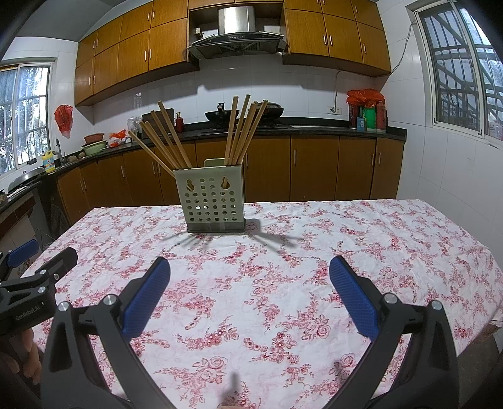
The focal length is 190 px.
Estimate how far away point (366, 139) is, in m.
1.38
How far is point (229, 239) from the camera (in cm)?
38.4
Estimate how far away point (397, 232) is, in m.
0.36
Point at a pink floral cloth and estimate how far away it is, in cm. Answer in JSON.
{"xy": [250, 324], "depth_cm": 20.8}
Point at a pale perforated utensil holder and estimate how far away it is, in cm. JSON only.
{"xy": [212, 208], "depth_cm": 38.6}
